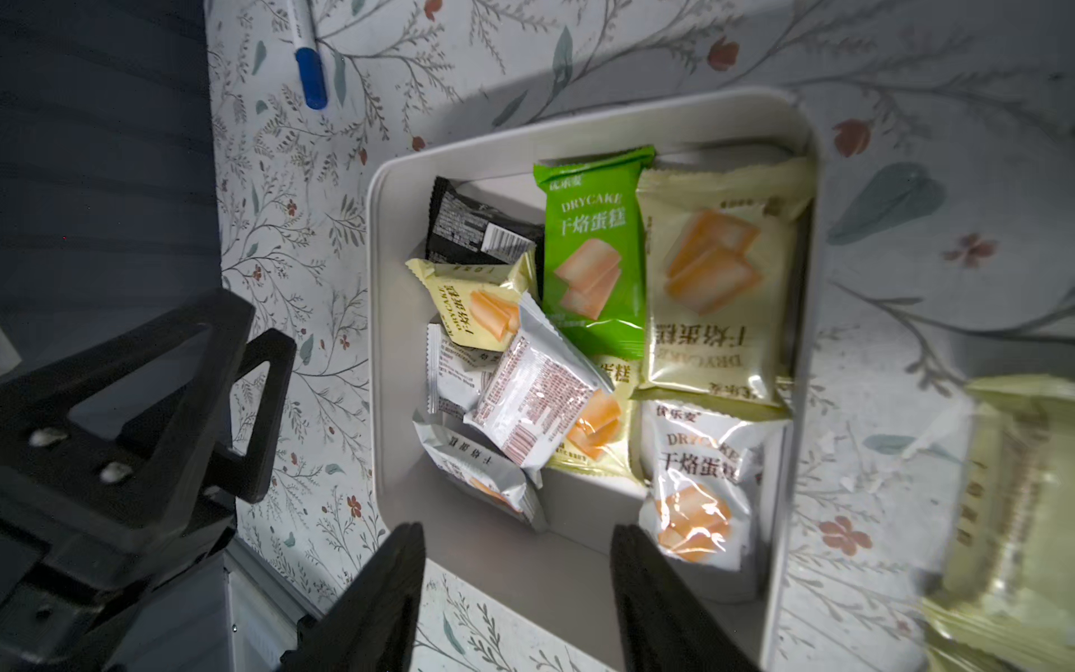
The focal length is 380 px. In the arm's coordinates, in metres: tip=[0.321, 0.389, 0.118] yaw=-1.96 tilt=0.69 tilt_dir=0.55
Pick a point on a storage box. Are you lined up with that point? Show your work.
Storage box: pixel (543, 572)
Going straight down, the gripper lands at: (631, 440)
Gap right in the picture ≈ -0.039 m
Gap up in the picture ≈ -0.068 m
Picture right, in the arm's axes = (cos(yaw), sin(yaw)) = (cos(-1.96), sin(-1.96)) = (-0.379, -0.925)
Picture up, in the arm's axes = (-sin(yaw), cos(yaw)) = (0.925, -0.379)
Move = gap right × picture right + gap up × picture up = -0.039 × (-0.379, -0.925) + (-0.068) × (0.925, -0.379) = (-0.048, 0.062) m
Target = tip + move = (0.321, 0.389) + (-0.048, 0.062) = (0.273, 0.451) m
Length of the move = √((-0.048)² + 0.062²) = 0.078 m
Lined up (within 0.02 m)? 0.078 ≥ 0.02, so no
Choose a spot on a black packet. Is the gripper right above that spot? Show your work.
Black packet: pixel (476, 234)
Going straight down, the gripper lands at: (631, 440)
Gap right in the picture ≈ -0.084 m
Gap up in the picture ≈ 0.090 m
Picture right, in the arm's axes = (cos(yaw), sin(yaw)) = (cos(-1.96), sin(-1.96)) = (-0.379, -0.925)
Picture up, in the arm's axes = (-sin(yaw), cos(yaw)) = (0.925, -0.379)
Move = gap right × picture right + gap up × picture up = -0.084 × (-0.379, -0.925) + 0.090 × (0.925, -0.379) = (0.115, 0.044) m
Target = tip + move = (0.321, 0.389) + (0.115, 0.044) = (0.436, 0.433) m
Length of the move = √(0.115² + 0.044²) = 0.123 m
Lined up (within 0.02 m)? 0.123 ≥ 0.02, so no
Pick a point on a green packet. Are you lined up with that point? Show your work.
Green packet: pixel (595, 260)
Going straight down, the gripper lands at: (631, 440)
Gap right in the picture ≈ -0.014 m
Gap up in the picture ≈ 0.073 m
Picture right, in the arm's axes = (cos(yaw), sin(yaw)) = (cos(-1.96), sin(-1.96)) = (-0.379, -0.925)
Picture up, in the arm's axes = (-sin(yaw), cos(yaw)) = (0.925, -0.379)
Move = gap right × picture right + gap up × picture up = -0.014 × (-0.379, -0.925) + 0.073 × (0.925, -0.379) = (0.073, -0.015) m
Target = tip + move = (0.321, 0.389) + (0.073, -0.015) = (0.394, 0.374) m
Length of the move = √(0.073² + (-0.015)²) = 0.075 m
Lined up (within 0.02 m)? 0.075 ≥ 0.02, so no
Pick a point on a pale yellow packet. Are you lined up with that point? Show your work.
Pale yellow packet: pixel (476, 295)
Going straight down, the gripper lands at: (631, 440)
Gap right in the picture ≈ -0.073 m
Gap up in the picture ≈ 0.059 m
Picture right, in the arm's axes = (cos(yaw), sin(yaw)) = (cos(-1.96), sin(-1.96)) = (-0.379, -0.925)
Picture up, in the arm's axes = (-sin(yaw), cos(yaw)) = (0.925, -0.379)
Move = gap right × picture right + gap up × picture up = -0.073 × (-0.379, -0.925) + 0.059 × (0.925, -0.379) = (0.082, 0.045) m
Target = tip + move = (0.321, 0.389) + (0.082, 0.045) = (0.403, 0.434) m
Length of the move = √(0.082² + 0.045²) = 0.094 m
Lined up (within 0.02 m)? 0.094 ≥ 0.02, so no
